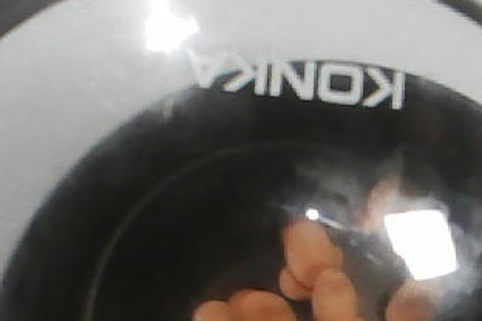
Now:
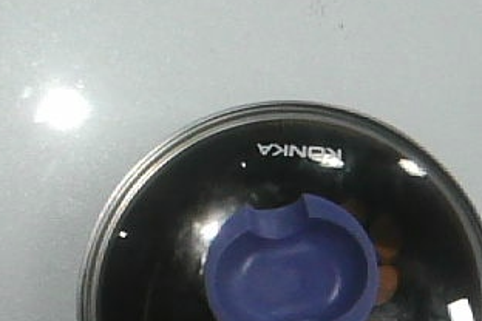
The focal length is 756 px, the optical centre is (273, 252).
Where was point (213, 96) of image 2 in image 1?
out of view
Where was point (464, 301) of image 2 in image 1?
out of view
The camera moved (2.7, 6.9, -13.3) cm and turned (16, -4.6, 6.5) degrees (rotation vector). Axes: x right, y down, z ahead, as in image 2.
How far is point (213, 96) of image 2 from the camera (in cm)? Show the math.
Match in image 1: out of view, so can't triangulate
Depth by eye ≈ 43.2 cm
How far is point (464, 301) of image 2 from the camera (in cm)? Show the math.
Match in image 1: out of view, so can't triangulate
Depth by eye ≈ 31.0 cm
